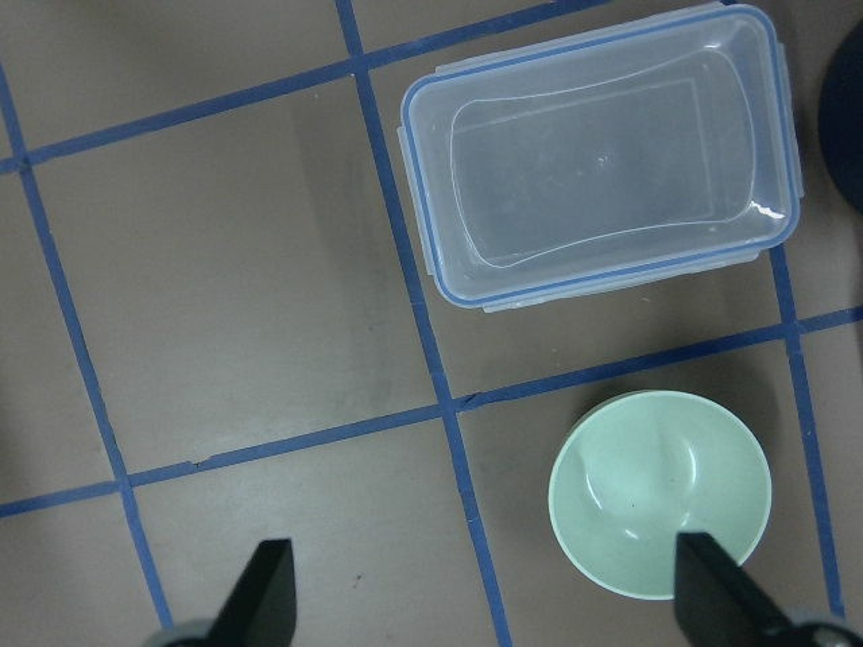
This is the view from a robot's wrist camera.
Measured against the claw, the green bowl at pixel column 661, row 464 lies right.
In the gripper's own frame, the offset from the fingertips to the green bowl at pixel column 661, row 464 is 14.5 cm right, 7.0 cm down and 27.0 cm forward.
